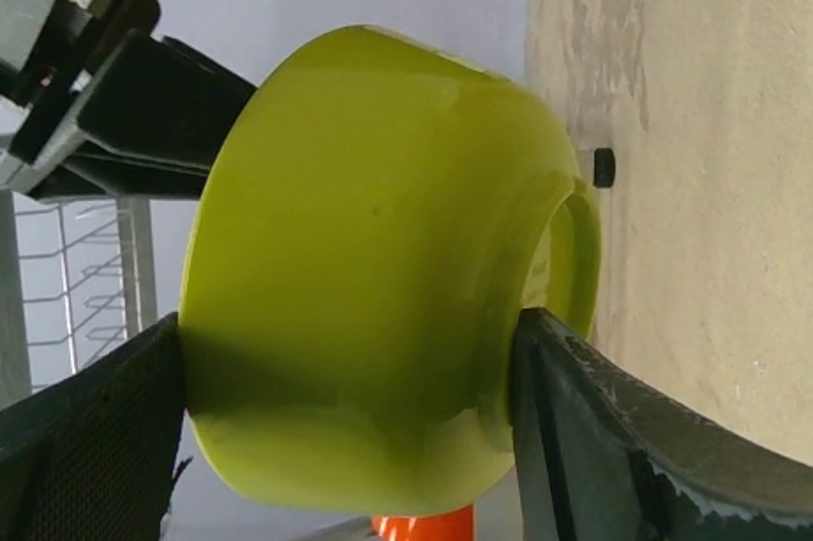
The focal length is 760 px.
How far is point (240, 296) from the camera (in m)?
0.129
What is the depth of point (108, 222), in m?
0.715
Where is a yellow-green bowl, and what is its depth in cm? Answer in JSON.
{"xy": [399, 221], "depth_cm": 12.6}
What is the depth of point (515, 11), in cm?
70.7
